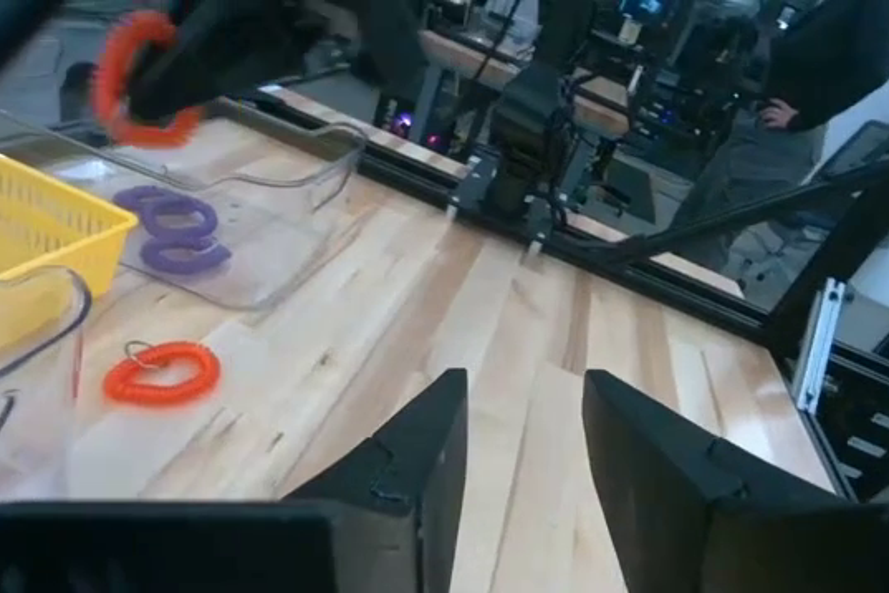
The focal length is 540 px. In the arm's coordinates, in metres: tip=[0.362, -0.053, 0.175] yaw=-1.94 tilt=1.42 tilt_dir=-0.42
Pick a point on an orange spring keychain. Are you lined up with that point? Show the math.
Orange spring keychain: pixel (148, 27)
Going straight down, the gripper lands: below the image
Gap right in the image ≈ -0.168 m
Gap up in the image ≈ 0.175 m
Image right, in the arm's axes = (cos(yaw), sin(yaw)) = (cos(-1.94), sin(-1.94)) = (-0.361, -0.933)
Image up, in the arm's axes = (-sin(yaw), cos(yaw)) = (0.933, -0.361)
Move = gap right · image right + gap up · image up = -0.168 · (-0.361, -0.933) + 0.175 · (0.933, -0.361) = (0.224, 0.094) m
New position = tip + move = (0.362, -0.053) + (0.224, 0.094) = (0.586, 0.041) m
Distance to move = √(0.224² + 0.094²) = 0.243 m
Lined up (within 0.02 m)? 0.243 ≥ 0.02, so no
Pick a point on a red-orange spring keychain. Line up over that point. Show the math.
Red-orange spring keychain: pixel (143, 395)
Going straight down, the gripper lands: below the image
Gap right in the image ≈ -0.149 m
Gap up in the image ≈ 0.143 m
Image right, in the arm's axes = (cos(yaw), sin(yaw)) = (cos(-1.94), sin(-1.94)) = (-0.361, -0.933)
Image up, in the arm's axes = (-sin(yaw), cos(yaw)) = (0.933, -0.361)
Move = gap right · image right + gap up · image up = -0.149 · (-0.361, -0.933) + 0.143 · (0.933, -0.361) = (0.187, 0.087) m
New position = tip + move = (0.362, -0.053) + (0.187, 0.087) = (0.549, 0.034) m
Distance to move = √(0.187² + 0.087²) = 0.206 m
Lined up before the move (within 0.02 m)? 0.206 ≥ 0.02, so no
